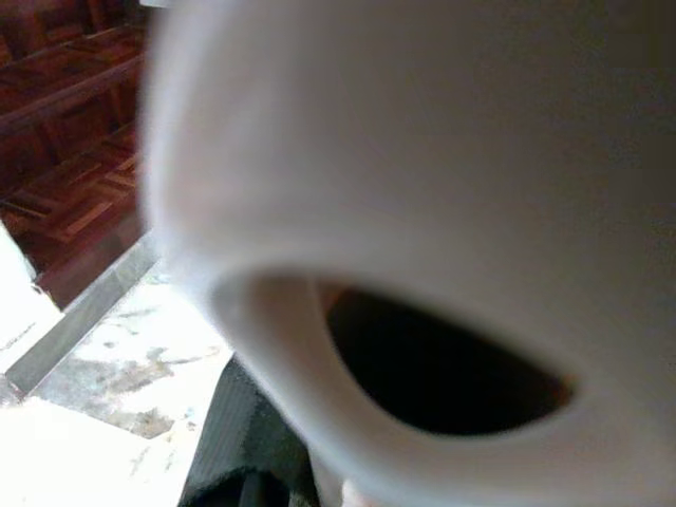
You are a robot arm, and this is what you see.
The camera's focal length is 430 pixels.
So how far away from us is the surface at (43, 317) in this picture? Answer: Approximately 805 mm.
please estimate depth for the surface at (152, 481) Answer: Approximately 733 mm.
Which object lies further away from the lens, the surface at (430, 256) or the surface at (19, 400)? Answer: The surface at (19, 400).
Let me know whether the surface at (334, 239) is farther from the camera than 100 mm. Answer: No.
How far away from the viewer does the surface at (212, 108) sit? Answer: Approximately 65 mm.
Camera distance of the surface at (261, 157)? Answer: Approximately 62 mm.
